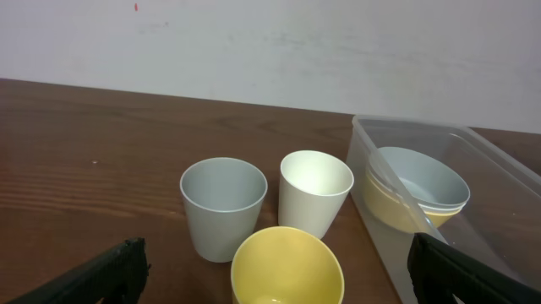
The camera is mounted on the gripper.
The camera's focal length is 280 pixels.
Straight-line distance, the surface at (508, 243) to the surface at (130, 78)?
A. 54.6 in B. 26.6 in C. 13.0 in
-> B. 26.6 in
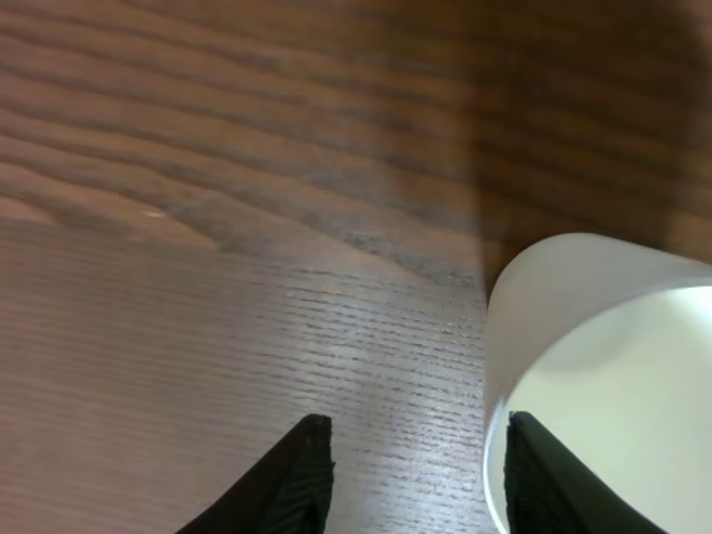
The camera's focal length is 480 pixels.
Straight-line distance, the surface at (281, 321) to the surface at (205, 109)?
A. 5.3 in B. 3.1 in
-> B. 3.1 in
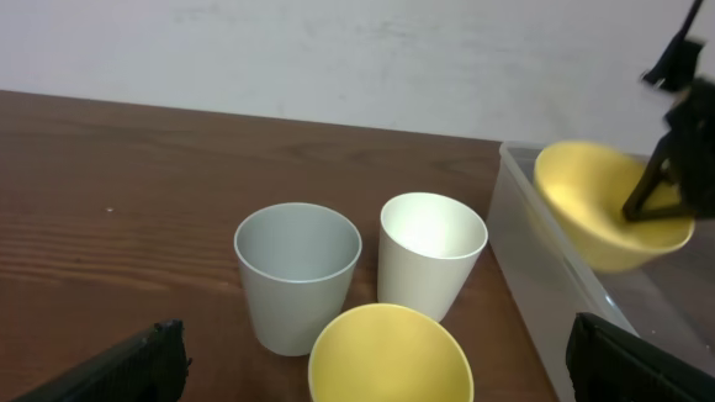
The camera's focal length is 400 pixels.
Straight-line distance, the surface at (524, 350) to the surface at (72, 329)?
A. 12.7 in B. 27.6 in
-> A. 12.7 in
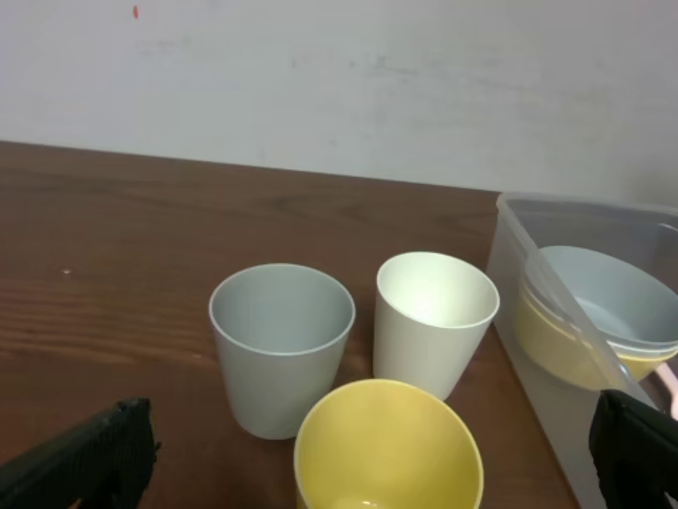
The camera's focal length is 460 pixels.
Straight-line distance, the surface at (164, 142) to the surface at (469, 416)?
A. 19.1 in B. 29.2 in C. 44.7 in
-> A. 19.1 in
